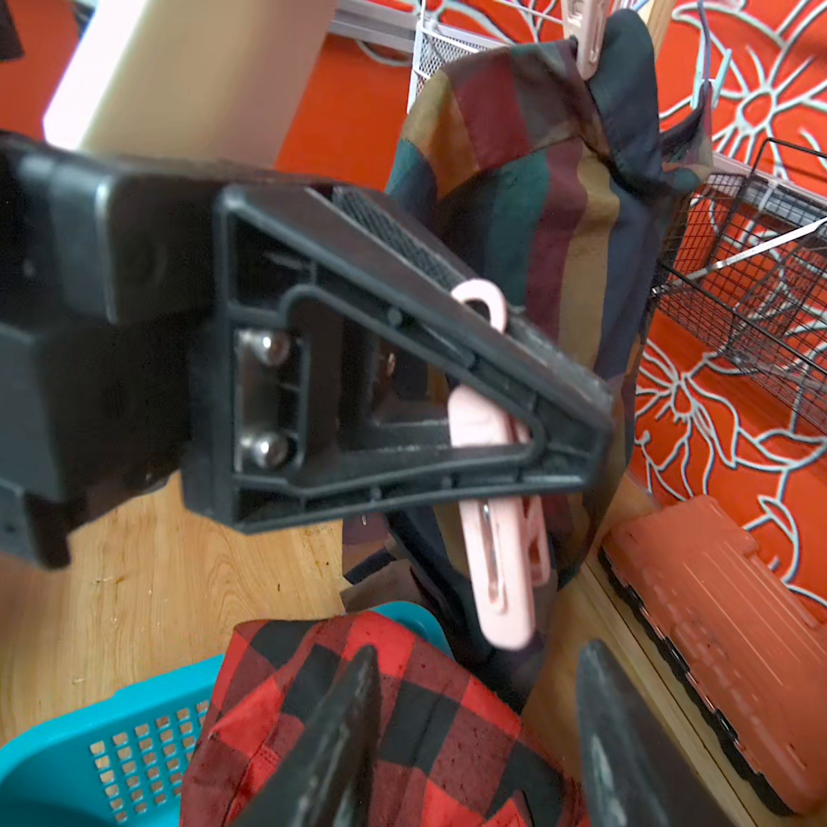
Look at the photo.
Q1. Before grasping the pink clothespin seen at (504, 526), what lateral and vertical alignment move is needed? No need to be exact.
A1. Right: 0 cm, up: 2 cm.

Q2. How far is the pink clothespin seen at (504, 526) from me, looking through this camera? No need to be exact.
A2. 10 cm.

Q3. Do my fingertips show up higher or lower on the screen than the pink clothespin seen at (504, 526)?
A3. Lower.

